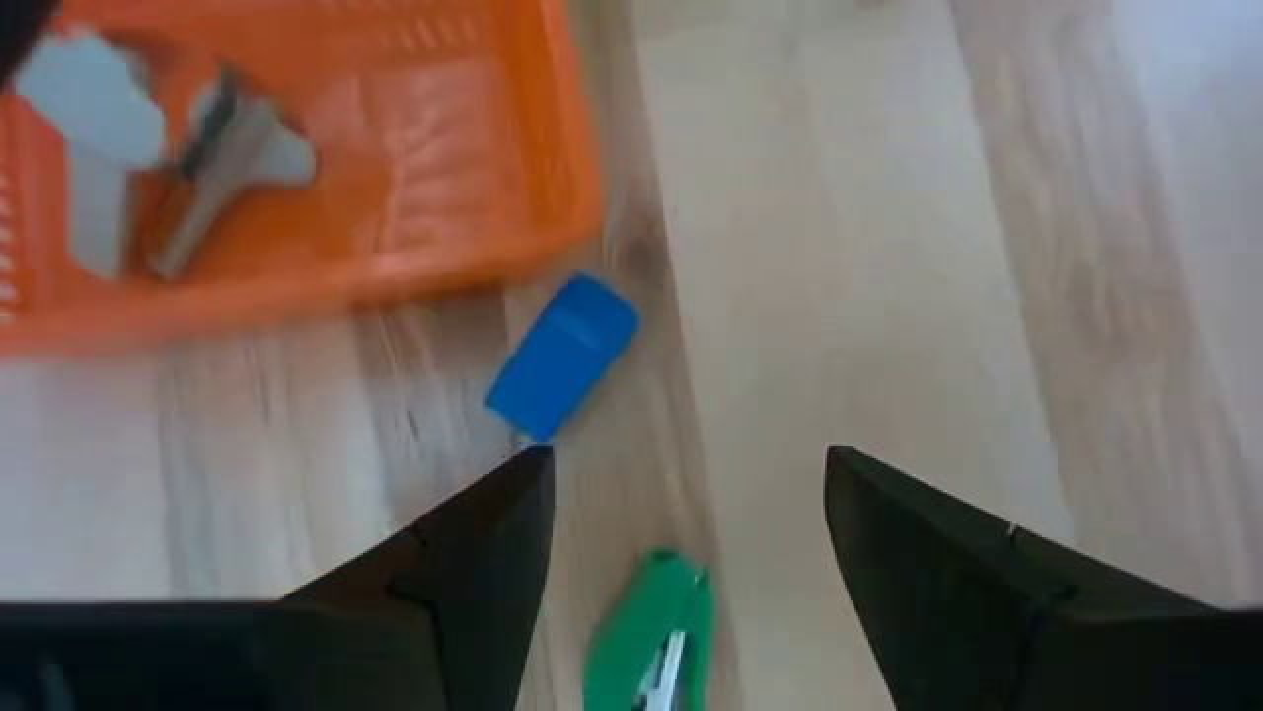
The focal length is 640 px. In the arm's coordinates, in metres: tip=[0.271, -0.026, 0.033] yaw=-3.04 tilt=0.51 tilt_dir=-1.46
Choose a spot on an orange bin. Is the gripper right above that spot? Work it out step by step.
Orange bin: pixel (427, 87)
Where the gripper would land: (679, 470)
Error right in the image ~ -0.064 m
Error up in the image ~ 0.098 m
Image right, in the arm's axes = (cos(yaw), sin(yaw)) = (cos(-3.04), sin(-3.04)) = (-0.995, -0.101)
Image up, in the arm's axes = (-sin(yaw), cos(yaw)) = (0.101, -0.995)
Move = error right * image right + error up * image up = -0.064 * (-0.995, -0.101) + 0.098 * (0.101, -0.995) = (0.074, -0.091) m
Goal = tip + move = (0.271, -0.026) + (0.074, -0.091) = (0.345, -0.117) m
Distance to move = sqrt(0.074**2 + (-0.091)**2) = 0.117 m
Lined up (within 0.02 m)? 0.117 >= 0.02, so no
